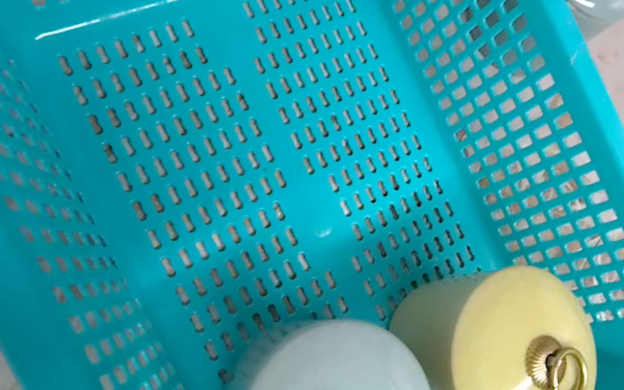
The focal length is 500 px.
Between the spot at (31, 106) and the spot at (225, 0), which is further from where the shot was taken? spot at (225, 0)
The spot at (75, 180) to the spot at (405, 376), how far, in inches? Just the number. 6.9
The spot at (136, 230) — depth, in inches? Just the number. 10.6
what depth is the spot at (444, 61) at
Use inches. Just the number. 12.4
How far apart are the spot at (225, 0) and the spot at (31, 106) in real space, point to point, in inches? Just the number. 4.4
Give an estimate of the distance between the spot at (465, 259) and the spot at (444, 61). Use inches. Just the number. 4.7
